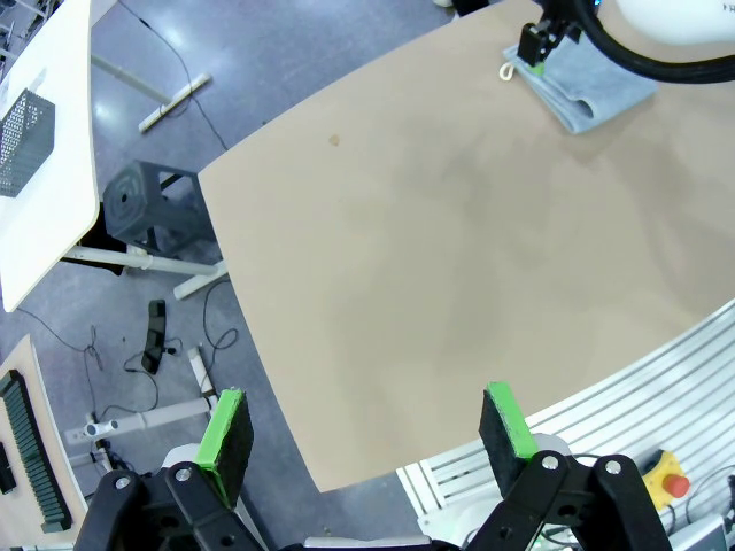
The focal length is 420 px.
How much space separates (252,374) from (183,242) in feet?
2.284

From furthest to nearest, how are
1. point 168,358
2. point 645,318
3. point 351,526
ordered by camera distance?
1. point 168,358
2. point 351,526
3. point 645,318

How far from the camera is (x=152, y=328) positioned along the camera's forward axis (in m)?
1.795

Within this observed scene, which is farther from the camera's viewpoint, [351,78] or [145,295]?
[145,295]

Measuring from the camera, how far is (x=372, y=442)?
581 millimetres

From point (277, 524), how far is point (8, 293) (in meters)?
1.413

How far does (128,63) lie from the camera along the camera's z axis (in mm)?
2132

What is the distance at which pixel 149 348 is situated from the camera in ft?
5.864

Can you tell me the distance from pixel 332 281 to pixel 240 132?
1443 millimetres

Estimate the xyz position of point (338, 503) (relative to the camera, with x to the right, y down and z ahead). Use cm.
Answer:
(-11.3, 89.2, 153.0)

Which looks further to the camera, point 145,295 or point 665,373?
point 145,295

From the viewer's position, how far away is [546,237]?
53.3 cm

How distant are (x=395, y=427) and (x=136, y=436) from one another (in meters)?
1.876

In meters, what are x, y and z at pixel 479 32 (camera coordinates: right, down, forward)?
(0.185, -0.409, 0.578)

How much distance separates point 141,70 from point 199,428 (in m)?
2.097

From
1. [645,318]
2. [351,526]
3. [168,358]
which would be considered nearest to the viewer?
[645,318]

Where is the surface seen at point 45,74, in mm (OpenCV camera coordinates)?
(-1125, -734, 1006)

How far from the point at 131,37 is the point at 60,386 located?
2.363 metres

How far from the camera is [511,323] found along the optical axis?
53.9 centimetres

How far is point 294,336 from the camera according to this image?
0.630 metres

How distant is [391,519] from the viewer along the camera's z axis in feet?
4.817

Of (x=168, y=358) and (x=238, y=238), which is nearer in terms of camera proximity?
(x=238, y=238)

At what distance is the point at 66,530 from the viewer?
2.643 feet
